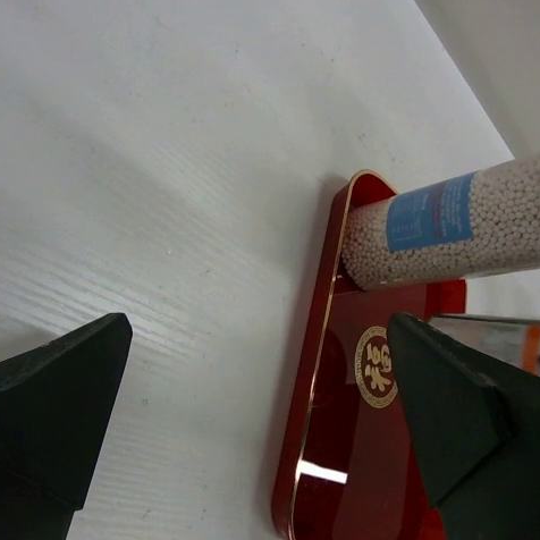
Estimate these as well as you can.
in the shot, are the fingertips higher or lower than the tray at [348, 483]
In the shot, the fingertips appear higher than the tray at [348, 483].

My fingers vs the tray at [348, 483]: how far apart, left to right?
It's 53 mm right.

